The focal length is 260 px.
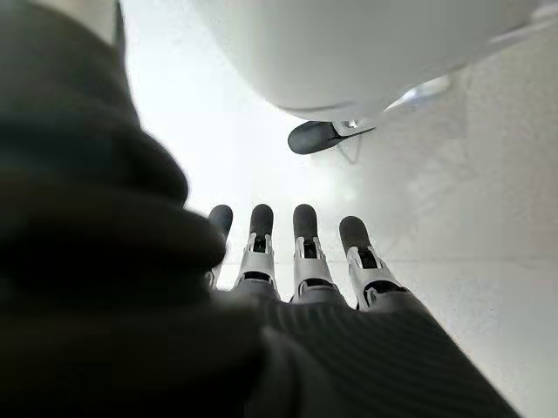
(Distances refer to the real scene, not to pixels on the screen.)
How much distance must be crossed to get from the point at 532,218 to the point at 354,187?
290 mm

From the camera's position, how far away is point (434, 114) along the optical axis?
0.420m

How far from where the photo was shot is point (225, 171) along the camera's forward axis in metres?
0.586

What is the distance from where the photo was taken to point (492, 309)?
1.510 feet

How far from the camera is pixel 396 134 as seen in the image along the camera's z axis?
43.5cm

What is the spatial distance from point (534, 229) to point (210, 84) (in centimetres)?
65.7

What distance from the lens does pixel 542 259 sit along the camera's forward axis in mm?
425

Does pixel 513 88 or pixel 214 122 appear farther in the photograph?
pixel 214 122

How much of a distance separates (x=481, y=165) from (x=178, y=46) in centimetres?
62.5

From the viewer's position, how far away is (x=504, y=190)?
425mm

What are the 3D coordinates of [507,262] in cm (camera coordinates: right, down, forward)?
(43.3, 8.9, 44.0)

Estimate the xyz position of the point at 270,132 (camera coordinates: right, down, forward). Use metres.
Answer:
(0.029, -0.167, 0.547)

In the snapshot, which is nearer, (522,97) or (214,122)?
(522,97)

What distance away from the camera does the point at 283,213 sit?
1.874 feet

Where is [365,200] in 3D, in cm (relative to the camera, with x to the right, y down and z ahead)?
(19.8, -1.9, 47.2)

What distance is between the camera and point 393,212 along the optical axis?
0.463 metres

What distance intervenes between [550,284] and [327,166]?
16.94 inches

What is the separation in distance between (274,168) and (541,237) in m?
0.481

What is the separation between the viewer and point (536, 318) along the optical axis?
0.443m

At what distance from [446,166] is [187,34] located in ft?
1.871
